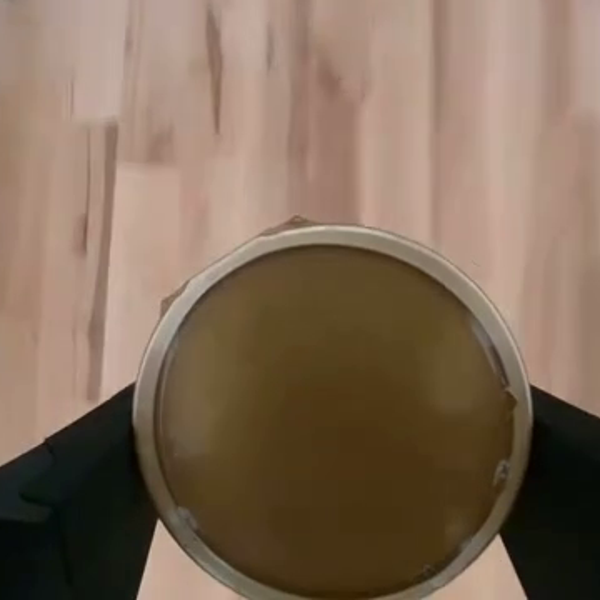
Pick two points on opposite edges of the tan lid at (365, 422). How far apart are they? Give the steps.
Actual span ≈ 5.3 cm
Endpoints: (151, 415), (513, 427)
Span in pixels = sqrt((513 - 151)^2 + (427 - 415)^2) = 362 px
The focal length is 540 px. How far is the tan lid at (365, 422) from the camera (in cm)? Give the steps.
Depth = focal length * actual span / span in pixels = 540 * 5.3 / 362 = 7.9 cm
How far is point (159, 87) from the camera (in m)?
0.385
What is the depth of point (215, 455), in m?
0.078
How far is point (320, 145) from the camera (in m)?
0.386
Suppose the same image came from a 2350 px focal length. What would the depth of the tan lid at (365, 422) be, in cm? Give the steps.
Depth = focal length * actual span / span in pixels = 2350 * 5.3 / 362 = 34.4 cm
